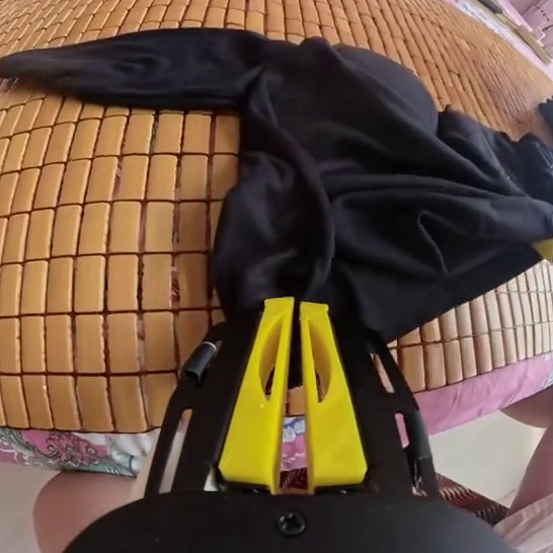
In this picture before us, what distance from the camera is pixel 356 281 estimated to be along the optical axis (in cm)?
19.0

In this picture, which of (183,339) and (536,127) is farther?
(536,127)

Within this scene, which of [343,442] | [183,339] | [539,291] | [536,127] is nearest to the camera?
[343,442]

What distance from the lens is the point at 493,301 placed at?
0.776 ft

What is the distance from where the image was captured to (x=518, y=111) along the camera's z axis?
1.177ft

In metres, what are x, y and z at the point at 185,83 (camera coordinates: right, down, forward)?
(-0.079, -0.161, 0.203)

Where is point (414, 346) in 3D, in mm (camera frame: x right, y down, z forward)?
(109, 55, 203)

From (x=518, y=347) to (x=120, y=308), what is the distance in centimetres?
37.6

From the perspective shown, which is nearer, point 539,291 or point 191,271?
point 191,271

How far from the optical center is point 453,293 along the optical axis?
194 mm

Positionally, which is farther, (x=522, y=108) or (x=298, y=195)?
(x=522, y=108)

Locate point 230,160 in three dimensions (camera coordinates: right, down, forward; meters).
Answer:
(-0.036, -0.088, 0.207)

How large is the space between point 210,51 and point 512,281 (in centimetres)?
39.7

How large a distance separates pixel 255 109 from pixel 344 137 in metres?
0.072

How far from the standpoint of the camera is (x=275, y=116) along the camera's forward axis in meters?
0.207

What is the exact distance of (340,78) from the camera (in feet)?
0.632

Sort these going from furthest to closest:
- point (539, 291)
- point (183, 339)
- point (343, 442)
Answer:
1. point (539, 291)
2. point (183, 339)
3. point (343, 442)

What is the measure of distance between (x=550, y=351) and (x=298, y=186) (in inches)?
15.01

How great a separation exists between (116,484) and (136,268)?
169 millimetres

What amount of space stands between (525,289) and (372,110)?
0.885 feet

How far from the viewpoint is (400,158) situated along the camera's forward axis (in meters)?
0.197

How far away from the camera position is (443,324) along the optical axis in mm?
214

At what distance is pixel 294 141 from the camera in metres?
0.195
